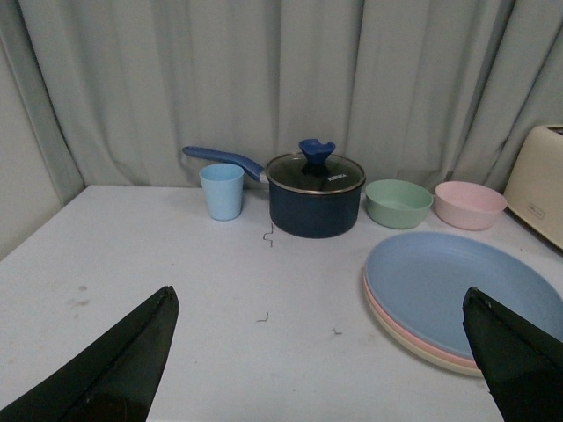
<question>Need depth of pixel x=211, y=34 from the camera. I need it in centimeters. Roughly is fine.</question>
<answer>Approximately 55 cm.</answer>
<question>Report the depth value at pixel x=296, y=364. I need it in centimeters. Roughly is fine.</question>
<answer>Pixel x=296, y=364 sits about 38 cm away.</answer>
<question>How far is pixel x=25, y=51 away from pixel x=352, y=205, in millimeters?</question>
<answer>Looks like 580 mm.</answer>
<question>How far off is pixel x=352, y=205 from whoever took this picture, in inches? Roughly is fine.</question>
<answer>Estimated at 23 in.</answer>
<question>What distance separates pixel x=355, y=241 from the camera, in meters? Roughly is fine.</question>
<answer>It's roughly 0.58 m from the lens.</answer>
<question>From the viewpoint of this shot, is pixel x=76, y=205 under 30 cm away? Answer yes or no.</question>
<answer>no</answer>
